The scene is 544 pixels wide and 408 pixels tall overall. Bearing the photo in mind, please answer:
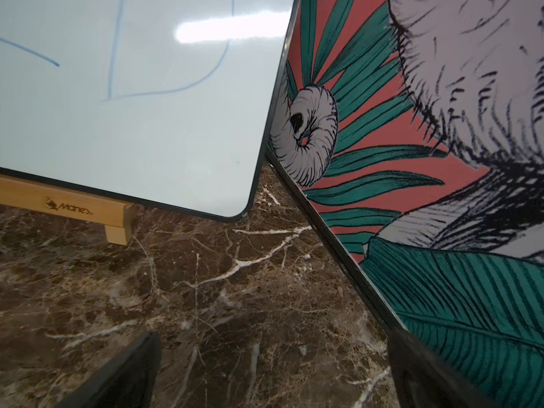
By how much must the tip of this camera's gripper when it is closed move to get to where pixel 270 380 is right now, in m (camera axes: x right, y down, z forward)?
(-0.001, 0.087, 0.097)

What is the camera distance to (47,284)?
0.194m

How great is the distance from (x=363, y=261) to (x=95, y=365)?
348 millimetres

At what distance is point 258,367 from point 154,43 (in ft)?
0.862

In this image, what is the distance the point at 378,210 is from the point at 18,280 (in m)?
0.402

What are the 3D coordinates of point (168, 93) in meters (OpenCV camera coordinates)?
(-0.087, -0.086, 0.193)

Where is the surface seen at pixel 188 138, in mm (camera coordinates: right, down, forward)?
(-75, -54, 206)

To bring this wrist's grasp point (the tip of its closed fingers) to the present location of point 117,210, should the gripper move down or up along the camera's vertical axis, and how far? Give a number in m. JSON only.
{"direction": "up", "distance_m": 0.047}

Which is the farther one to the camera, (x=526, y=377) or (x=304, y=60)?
(x=304, y=60)

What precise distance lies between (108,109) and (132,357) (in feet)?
0.627

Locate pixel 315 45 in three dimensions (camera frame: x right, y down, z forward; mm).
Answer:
(77, -263, 414)

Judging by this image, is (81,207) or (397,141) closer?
(81,207)

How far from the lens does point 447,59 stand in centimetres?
24.7

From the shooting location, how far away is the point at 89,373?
16.2 centimetres

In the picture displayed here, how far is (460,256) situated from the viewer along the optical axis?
0.254 meters

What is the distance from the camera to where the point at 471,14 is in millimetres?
229

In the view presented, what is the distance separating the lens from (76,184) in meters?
0.209

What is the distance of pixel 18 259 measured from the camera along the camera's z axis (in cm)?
20.1

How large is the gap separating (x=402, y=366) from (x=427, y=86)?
289 millimetres

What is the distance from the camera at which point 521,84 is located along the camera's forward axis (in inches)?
7.99

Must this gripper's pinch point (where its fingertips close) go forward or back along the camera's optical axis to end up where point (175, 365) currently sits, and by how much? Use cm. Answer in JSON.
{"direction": "forward", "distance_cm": 8.6}

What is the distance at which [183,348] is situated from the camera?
0.622 ft

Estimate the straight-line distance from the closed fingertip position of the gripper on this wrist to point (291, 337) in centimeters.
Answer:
14.6

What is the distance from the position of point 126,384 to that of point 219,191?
16.4 cm

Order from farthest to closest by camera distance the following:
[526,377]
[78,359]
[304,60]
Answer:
[304,60] → [526,377] → [78,359]

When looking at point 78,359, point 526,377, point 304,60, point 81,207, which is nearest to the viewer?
point 78,359

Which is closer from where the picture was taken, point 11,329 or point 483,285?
point 11,329
